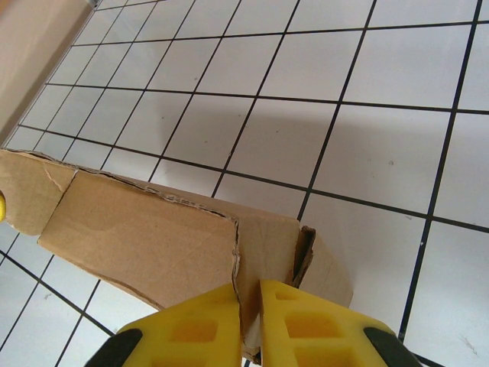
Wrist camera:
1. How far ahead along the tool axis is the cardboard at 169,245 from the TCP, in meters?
0.037 metres
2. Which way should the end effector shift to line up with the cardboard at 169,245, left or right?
left
